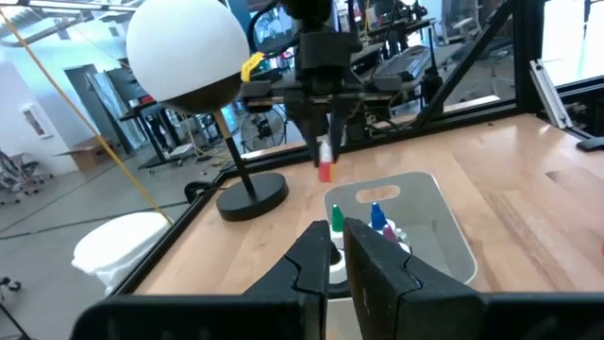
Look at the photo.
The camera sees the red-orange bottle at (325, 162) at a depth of 0.345 m.
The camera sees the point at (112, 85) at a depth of 4.455 m.
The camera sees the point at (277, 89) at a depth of 0.348 m.
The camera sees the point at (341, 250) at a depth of 0.284 m.
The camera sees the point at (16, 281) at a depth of 2.433 m.
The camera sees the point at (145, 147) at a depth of 5.049 m.
